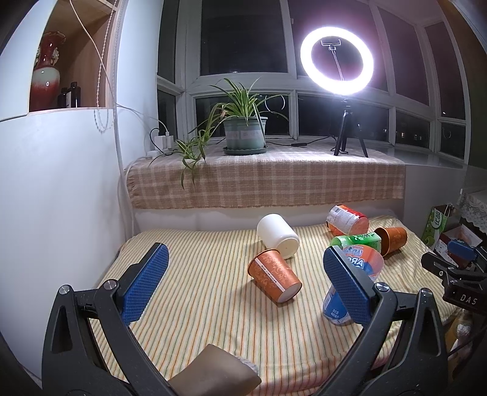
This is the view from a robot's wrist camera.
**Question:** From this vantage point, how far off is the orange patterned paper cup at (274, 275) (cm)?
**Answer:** About 28.0 cm from the camera.

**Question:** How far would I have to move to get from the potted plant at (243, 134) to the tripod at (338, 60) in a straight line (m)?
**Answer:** roughly 0.424 m

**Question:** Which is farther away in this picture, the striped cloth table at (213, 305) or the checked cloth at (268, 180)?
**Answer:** The more distant is the checked cloth.

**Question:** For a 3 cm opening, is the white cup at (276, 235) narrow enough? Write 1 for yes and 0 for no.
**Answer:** 0

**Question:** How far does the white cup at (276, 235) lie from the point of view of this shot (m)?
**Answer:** The white cup at (276, 235) sits about 0.377 m away.

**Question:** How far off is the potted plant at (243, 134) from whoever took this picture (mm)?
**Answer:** I'd estimate 549 mm.

